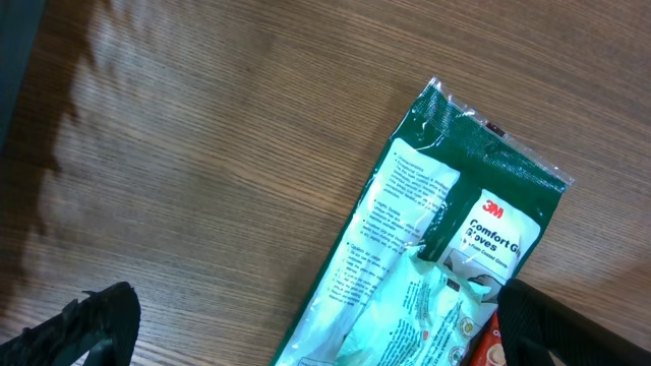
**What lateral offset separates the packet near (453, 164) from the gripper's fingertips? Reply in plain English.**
3.5 inches to the right to line up with the packet near (453, 164).

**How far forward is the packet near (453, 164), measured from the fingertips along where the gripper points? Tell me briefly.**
Around 5.5 inches to go.

